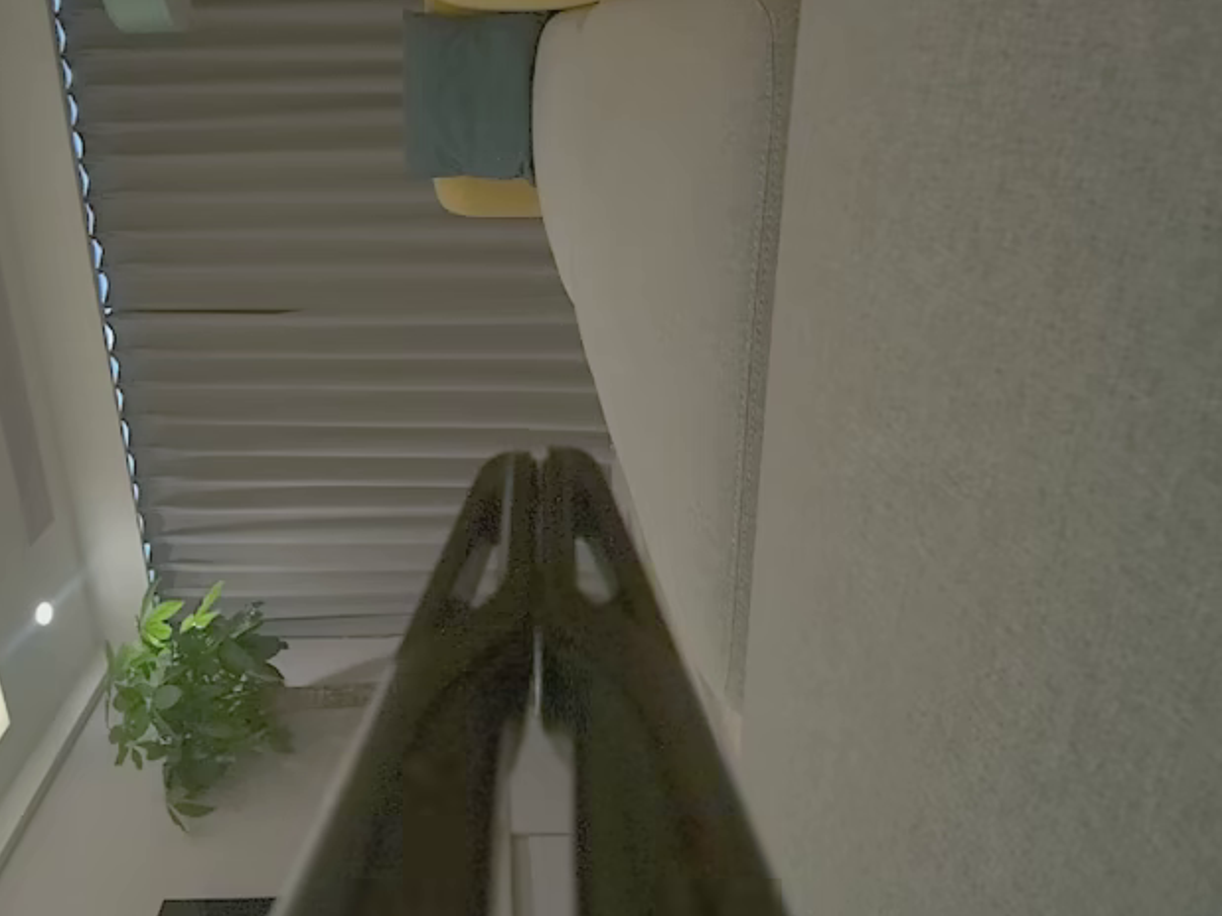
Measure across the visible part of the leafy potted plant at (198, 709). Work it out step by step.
True size: about 74.2 cm
Endpoints: (194, 610), (203, 815)
Size in pixels = sqrt((203 - 194)^2 + (815 - 610)^2) = 205 px
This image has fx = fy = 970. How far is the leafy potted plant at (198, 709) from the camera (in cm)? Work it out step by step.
Depth = focal length * true size / size in pixels = 970 * 74.2 / 205 = 351.1 cm
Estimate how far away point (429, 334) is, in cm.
394.8
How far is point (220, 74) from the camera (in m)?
3.570
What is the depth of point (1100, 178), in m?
0.181
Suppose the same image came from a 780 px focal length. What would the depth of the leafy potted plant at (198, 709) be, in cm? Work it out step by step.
Depth = focal length * true size / size in pixels = 780 * 74.2 / 205 = 282.3 cm
